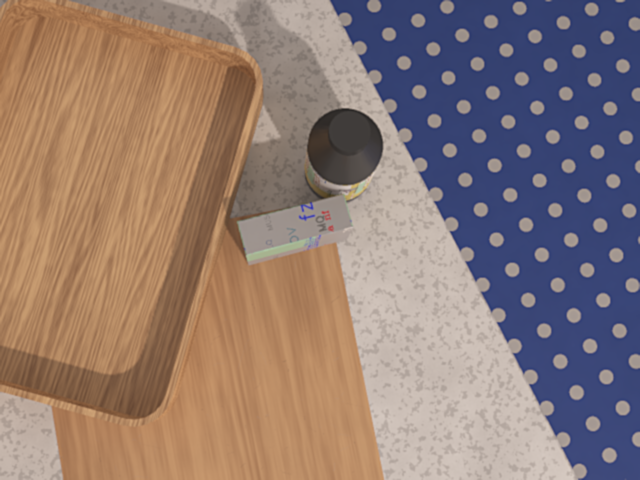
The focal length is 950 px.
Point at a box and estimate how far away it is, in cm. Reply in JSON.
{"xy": [295, 229], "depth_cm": 74.0}
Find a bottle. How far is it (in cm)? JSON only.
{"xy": [342, 154], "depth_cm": 69.3}
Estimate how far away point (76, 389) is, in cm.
78.2
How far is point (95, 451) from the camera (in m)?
0.78
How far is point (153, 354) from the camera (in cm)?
78.8
